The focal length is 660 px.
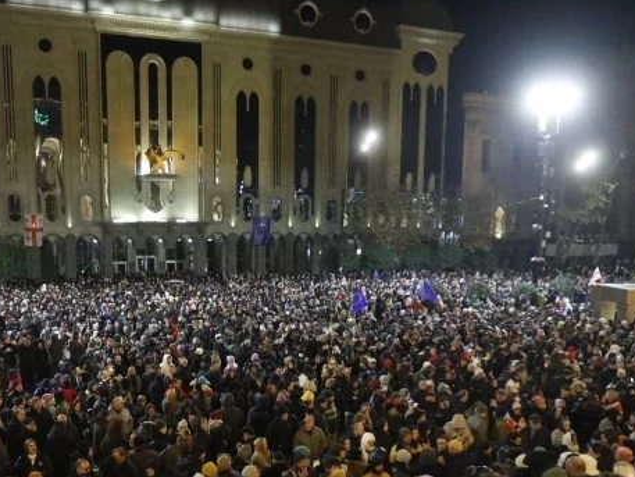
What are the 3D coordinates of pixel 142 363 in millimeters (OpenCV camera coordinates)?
(-3086, 2192, 11247)

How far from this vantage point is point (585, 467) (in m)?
5.93

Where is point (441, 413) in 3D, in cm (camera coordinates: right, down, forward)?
(157, 229, 889)

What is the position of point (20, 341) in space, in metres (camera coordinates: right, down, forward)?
(-5.76, 1.99, 12.12)

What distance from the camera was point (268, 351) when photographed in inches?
482

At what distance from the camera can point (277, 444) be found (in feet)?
25.8

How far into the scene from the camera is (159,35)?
3607 centimetres

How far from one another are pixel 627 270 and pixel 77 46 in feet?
96.4

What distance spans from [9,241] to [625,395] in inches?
1171

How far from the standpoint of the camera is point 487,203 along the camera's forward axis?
45.9 m

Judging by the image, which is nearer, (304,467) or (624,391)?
(304,467)

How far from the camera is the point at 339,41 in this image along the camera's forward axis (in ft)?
137

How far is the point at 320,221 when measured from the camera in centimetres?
4187

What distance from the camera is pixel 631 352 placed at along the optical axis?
13485mm

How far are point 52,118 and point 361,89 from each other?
19.4m

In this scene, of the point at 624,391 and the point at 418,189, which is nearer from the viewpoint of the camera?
the point at 624,391

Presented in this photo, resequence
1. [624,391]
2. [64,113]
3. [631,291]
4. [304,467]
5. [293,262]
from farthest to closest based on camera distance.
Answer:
[293,262]
[64,113]
[631,291]
[624,391]
[304,467]

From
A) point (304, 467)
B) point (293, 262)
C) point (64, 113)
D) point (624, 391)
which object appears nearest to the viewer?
point (304, 467)

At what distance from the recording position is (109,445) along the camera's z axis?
7.11 m

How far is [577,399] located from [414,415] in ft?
8.06

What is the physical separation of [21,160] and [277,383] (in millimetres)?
28308

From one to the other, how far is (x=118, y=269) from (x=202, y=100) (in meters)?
10.8
